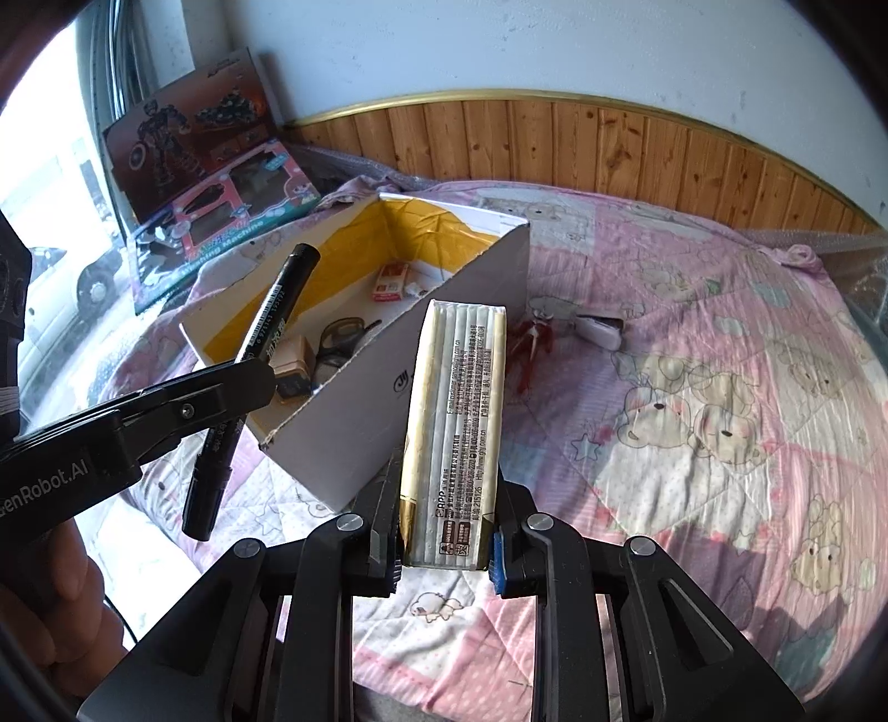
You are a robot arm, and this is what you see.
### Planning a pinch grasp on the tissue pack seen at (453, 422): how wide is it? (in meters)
0.024

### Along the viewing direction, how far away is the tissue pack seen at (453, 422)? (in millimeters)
86

